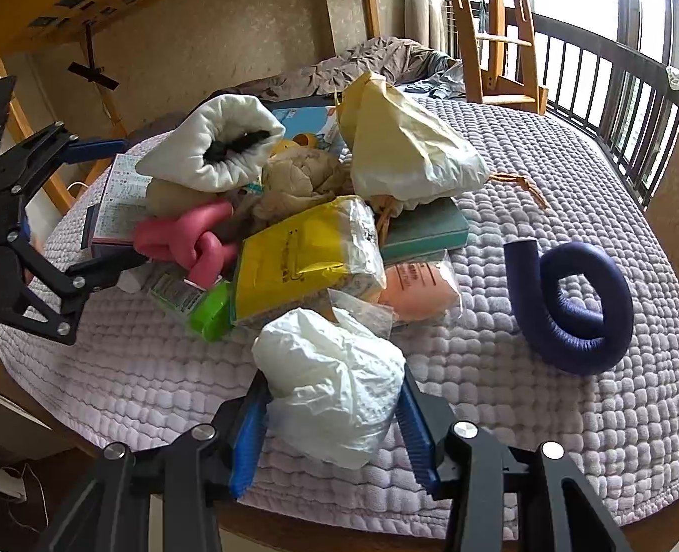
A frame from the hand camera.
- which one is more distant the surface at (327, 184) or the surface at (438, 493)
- My answer is the surface at (327, 184).
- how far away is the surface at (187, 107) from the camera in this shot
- About 183.5 centimetres.
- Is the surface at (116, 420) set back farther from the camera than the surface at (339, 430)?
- Yes
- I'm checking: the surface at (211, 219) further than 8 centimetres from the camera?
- Yes
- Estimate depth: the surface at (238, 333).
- 15.4 centimetres from the camera.
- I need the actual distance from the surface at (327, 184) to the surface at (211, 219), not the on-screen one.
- The distance is about 7.0 centimetres.
